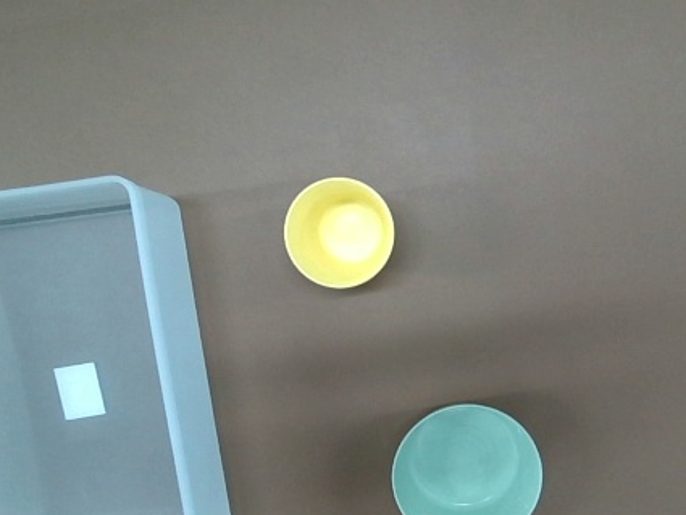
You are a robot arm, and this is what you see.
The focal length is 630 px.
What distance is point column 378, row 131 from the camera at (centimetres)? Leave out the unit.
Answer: 51.4
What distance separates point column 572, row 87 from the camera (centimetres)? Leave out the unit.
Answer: 49.4
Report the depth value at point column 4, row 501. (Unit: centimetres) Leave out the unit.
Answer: 56.7
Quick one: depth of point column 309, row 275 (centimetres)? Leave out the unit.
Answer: 49.6
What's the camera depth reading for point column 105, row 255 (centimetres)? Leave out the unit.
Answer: 54.4
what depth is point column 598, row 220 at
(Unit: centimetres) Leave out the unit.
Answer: 49.7
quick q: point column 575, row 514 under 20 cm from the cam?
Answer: Nope
